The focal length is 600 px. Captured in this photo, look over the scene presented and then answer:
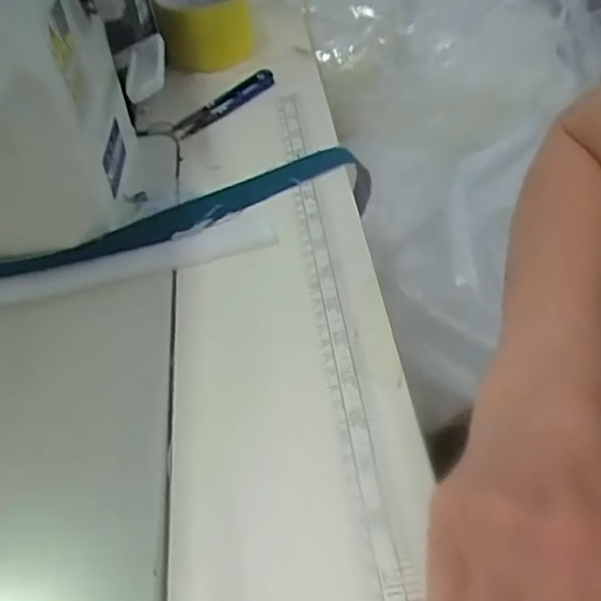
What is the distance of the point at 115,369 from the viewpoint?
0.36 m

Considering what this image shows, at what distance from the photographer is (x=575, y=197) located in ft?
1.01

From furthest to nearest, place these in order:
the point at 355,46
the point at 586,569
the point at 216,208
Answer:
the point at 355,46 → the point at 216,208 → the point at 586,569

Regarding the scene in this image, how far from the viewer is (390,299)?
475mm

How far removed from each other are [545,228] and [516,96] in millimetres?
428

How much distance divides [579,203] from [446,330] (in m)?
0.18

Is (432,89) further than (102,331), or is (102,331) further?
(432,89)

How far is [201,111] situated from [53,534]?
1.088 ft

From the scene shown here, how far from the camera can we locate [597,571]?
16.8cm

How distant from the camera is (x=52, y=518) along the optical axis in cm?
31.5

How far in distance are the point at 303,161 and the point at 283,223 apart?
0.06m

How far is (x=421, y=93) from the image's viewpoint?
0.64 m

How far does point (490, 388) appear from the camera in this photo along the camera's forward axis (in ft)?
0.79

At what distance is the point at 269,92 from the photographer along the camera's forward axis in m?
0.52

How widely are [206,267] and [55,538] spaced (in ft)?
0.56

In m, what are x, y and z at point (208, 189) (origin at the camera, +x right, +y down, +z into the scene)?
(-0.070, -0.085, 0.457)

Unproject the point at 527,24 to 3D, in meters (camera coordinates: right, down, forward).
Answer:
(0.243, -0.296, 0.645)

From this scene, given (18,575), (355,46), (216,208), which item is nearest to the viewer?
(18,575)

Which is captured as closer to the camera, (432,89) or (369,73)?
(432,89)

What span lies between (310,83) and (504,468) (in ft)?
1.28

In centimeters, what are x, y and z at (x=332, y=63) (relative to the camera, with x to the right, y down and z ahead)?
(4.4, -32.2, 81.6)

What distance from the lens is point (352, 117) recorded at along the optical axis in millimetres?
637

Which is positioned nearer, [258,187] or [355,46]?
[258,187]
